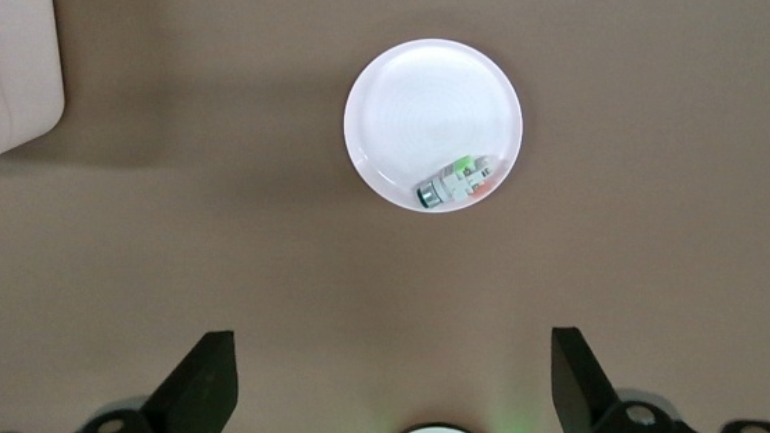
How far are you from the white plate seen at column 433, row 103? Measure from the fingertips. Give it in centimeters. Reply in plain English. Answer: Roughly 41.3cm.
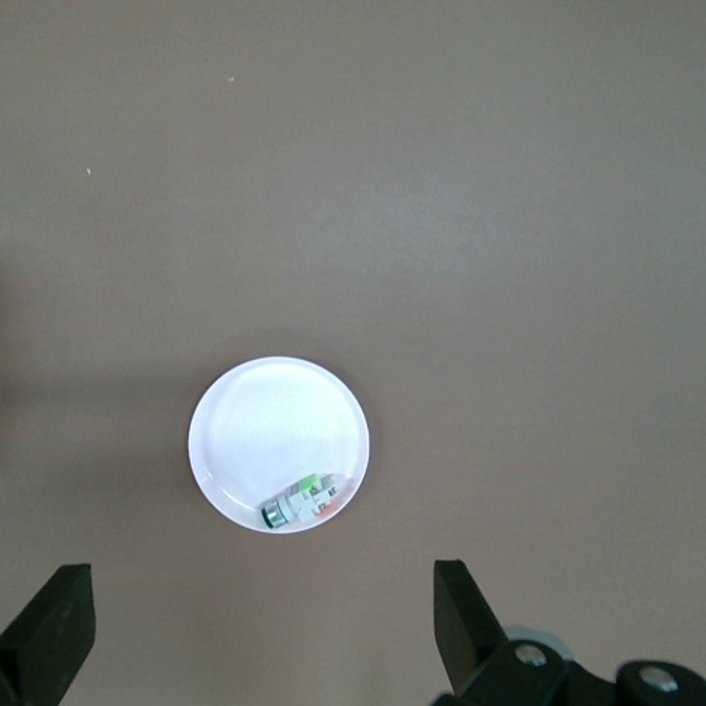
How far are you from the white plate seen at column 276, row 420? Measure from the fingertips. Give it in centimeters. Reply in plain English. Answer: Roughly 44.1cm.
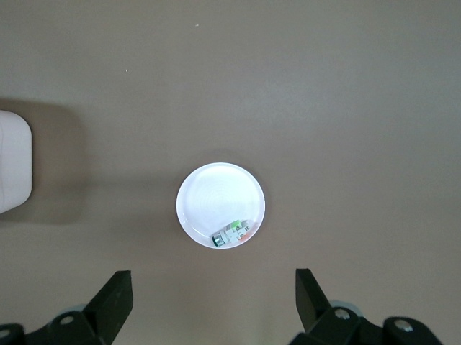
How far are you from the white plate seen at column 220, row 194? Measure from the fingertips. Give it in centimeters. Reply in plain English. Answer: Roughly 42.9cm.
